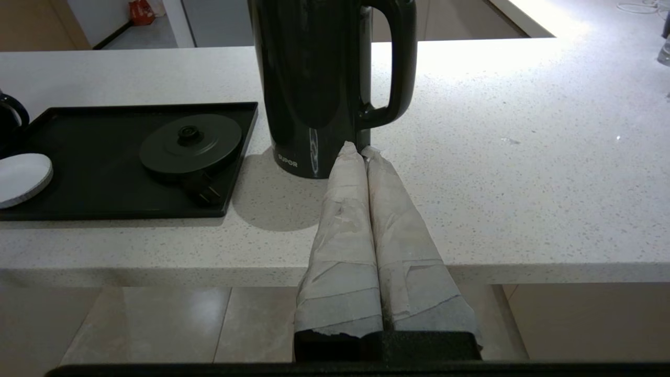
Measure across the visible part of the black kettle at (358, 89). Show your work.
Real span ≈ 16.3 cm
Edge pixels: (263, 89), (412, 89)
Apparent span = 412 - 263 = 149 px
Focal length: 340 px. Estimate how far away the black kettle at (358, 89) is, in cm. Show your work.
Depth = focal length × real span / apparent span = 340 × 16.3 / 149 = 37.2 cm
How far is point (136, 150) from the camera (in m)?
0.483
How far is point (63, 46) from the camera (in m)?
2.471
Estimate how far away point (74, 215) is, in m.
0.393
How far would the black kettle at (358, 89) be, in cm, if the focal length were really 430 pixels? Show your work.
Depth = focal length × real span / apparent span = 430 × 16.3 / 149 = 47.0 cm
